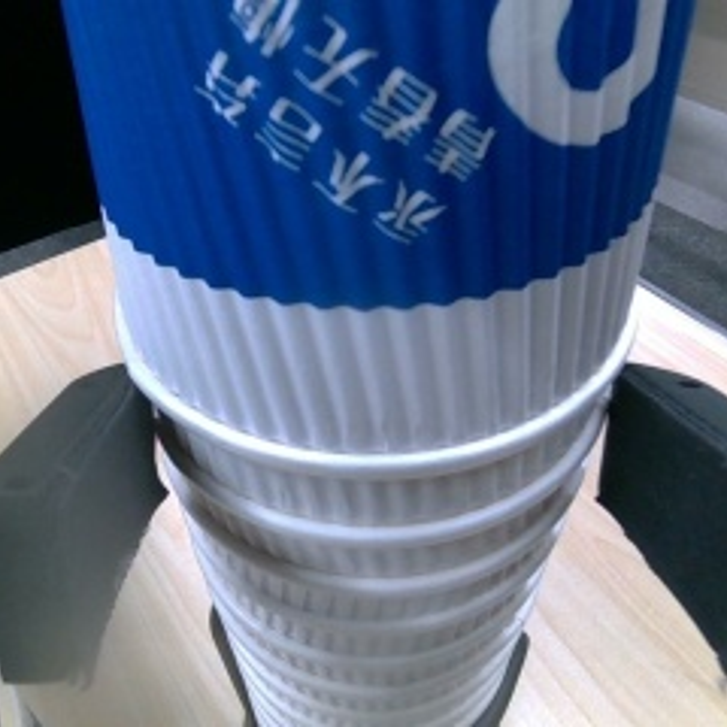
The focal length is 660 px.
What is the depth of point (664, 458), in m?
0.08
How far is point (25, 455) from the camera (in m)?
0.07
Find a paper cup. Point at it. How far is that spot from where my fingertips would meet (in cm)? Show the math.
Where the fingertips would meet: at (371, 400), depth ≈ 11.2 cm
Paper cup: at (377, 162), depth ≈ 4.8 cm
Ahead = object depth − fingertip depth = 4.8 − 11.2 = -6.4 cm
Right of the fingertips ≈ -0.5 cm
Down from the fingertips ≈ -2.1 cm
Straight-line distance = √(ahead² + right² + down²) = √((-6.4)² + (-0.5)² + (-2.1)²) = 6.8 cm
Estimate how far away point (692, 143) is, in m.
1.77
